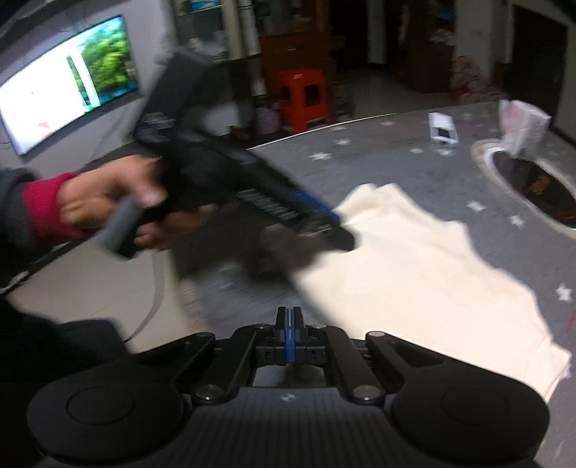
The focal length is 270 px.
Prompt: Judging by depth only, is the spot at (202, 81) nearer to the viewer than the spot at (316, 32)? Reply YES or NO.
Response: YES

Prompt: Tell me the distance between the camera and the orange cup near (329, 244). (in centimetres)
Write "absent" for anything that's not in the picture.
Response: absent

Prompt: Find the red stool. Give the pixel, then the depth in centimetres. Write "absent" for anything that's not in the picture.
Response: (304, 97), 180.7 centimeters

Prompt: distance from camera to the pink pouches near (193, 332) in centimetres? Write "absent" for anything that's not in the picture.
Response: absent

